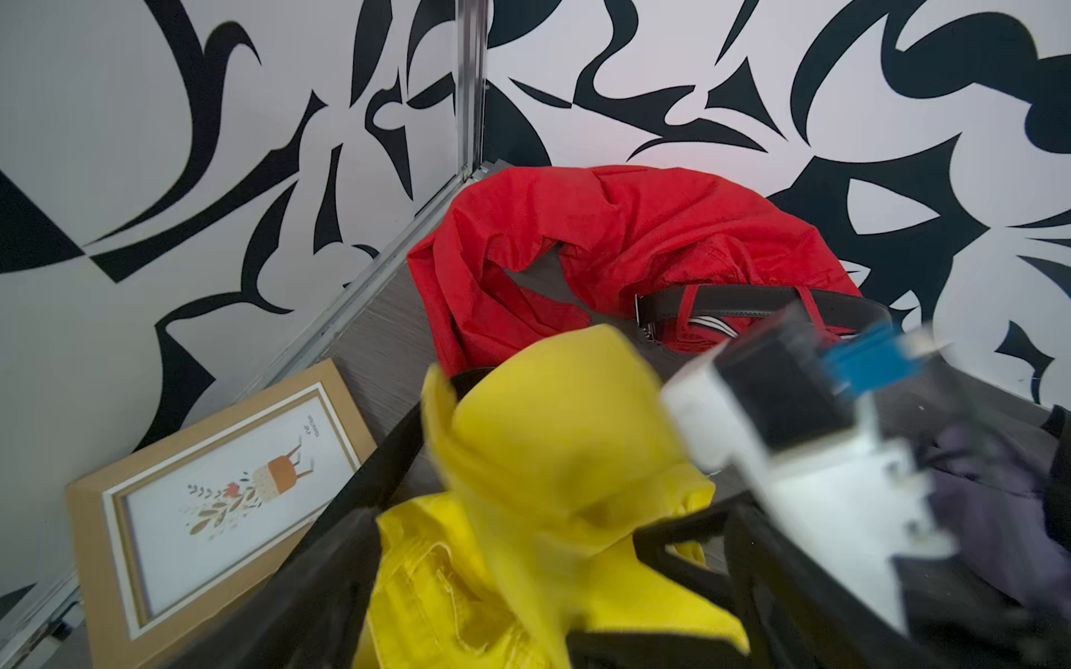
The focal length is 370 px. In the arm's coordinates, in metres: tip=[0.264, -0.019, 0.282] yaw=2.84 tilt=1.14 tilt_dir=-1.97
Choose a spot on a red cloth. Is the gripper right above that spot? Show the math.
Red cloth: at (649, 228)
Spot straight below the gripper: (478, 603)
Gap right in the image ~ 0.172 m
Gap up in the image ~ 0.362 m
Image right, in the arm's axes = (cos(yaw), sin(yaw)) = (cos(2.84), sin(2.84)) = (-0.955, 0.297)
Image up, in the arm's axes = (-sin(yaw), cos(yaw)) = (-0.297, -0.955)
Move = gap right * image right + gap up * image up = 0.172 * (-0.955, 0.297) + 0.362 * (-0.297, -0.955) = (-0.272, -0.295) m
Goal = tip + move = (0.264, -0.019) + (-0.272, -0.295) = (-0.008, -0.314) m
Length of the move = sqrt((-0.272)**2 + (-0.295)**2) = 0.401 m
Lined up (within 0.02 m)? 0.401 >= 0.02, so no
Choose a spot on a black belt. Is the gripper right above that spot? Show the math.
Black belt: at (849, 312)
Spot straight below the gripper: (478, 603)
Gap right in the image ~ 0.348 m
Gap up in the image ~ 0.225 m
Image right, in the arm's axes = (cos(yaw), sin(yaw)) = (cos(2.84), sin(2.84)) = (-0.955, 0.297)
Image up, in the arm's axes = (-sin(yaw), cos(yaw)) = (-0.297, -0.955)
Move = gap right * image right + gap up * image up = 0.348 * (-0.955, 0.297) + 0.225 * (-0.297, -0.955) = (-0.399, -0.112) m
Goal = tip + move = (0.264, -0.019) + (-0.399, -0.112) = (-0.135, -0.131) m
Length of the move = sqrt((-0.399)**2 + (-0.112)**2) = 0.414 m
Lined up (within 0.02 m)? 0.414 >= 0.02, so no
